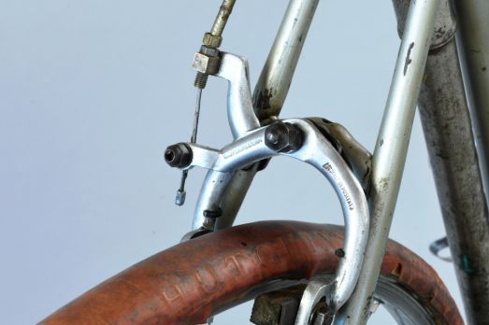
Question: Along the viewing direction, how far away is the mounting bolt near (283, 137)? Round it.
Answer: 0.71 m

